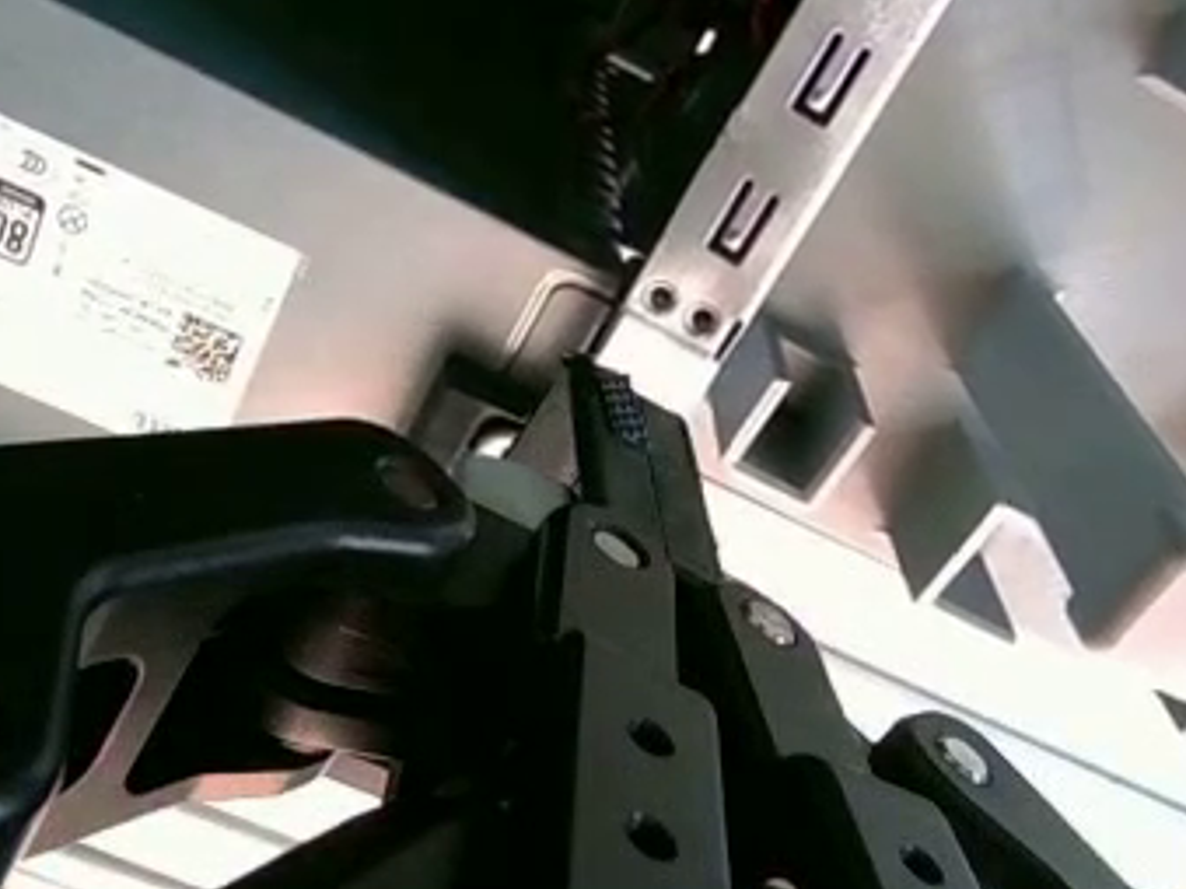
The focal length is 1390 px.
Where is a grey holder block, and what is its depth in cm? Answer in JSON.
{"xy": [1173, 593], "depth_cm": 25.0}
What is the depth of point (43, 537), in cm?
9.3
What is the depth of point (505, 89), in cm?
26.6
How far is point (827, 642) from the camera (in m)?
0.438
